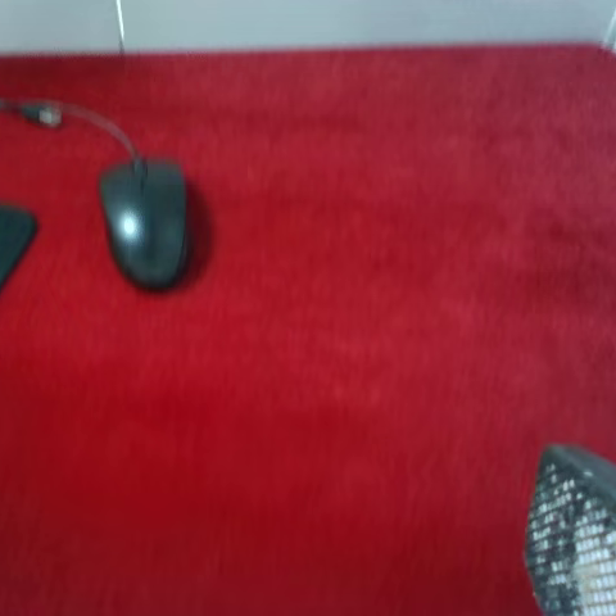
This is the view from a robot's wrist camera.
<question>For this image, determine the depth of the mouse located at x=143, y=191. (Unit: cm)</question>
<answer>49.9 centimetres or so.</answer>
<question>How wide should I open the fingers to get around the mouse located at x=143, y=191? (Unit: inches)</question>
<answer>It's about 2.0 inches across.</answer>
